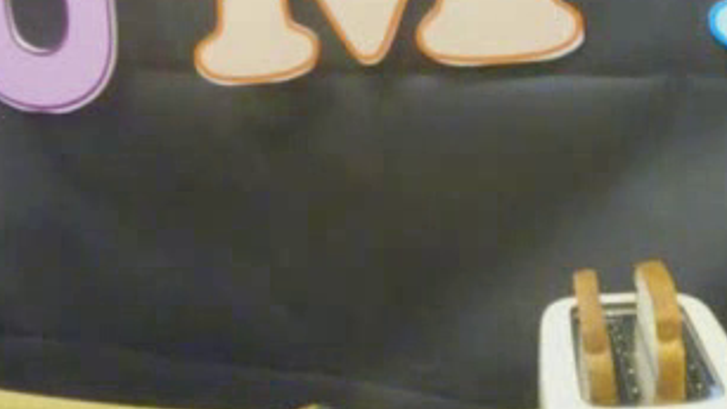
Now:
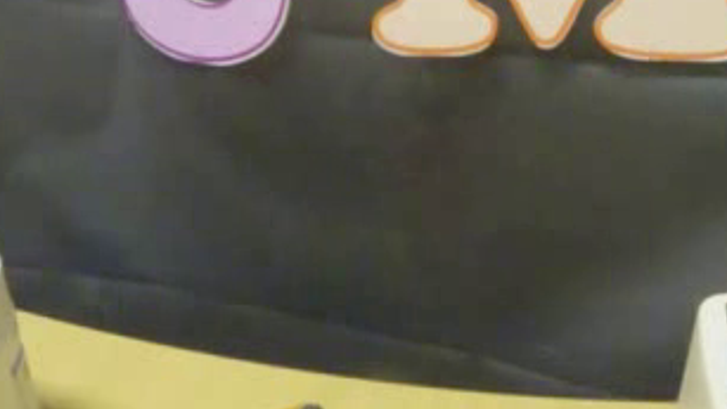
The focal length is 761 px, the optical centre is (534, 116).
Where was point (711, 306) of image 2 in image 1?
[554, 312]
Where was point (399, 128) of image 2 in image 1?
[241, 158]
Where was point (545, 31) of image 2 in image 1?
[367, 47]
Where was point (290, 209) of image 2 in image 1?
[145, 249]
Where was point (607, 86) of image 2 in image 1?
[441, 95]
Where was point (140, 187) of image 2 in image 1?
[4, 241]
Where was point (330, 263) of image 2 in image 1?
[192, 300]
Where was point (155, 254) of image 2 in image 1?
[27, 306]
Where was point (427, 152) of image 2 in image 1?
[267, 179]
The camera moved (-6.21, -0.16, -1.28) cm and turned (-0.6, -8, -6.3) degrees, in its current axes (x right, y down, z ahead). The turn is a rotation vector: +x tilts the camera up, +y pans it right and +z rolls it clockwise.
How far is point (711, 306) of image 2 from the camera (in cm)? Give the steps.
Same point in image 1: (554, 312)
Lens distortion: too large to triangulate
Depth ≈ 56.2 cm
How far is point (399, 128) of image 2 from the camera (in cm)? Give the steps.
Same point in image 1: (241, 158)
Lens distortion: too large to triangulate
Depth ≈ 78.9 cm
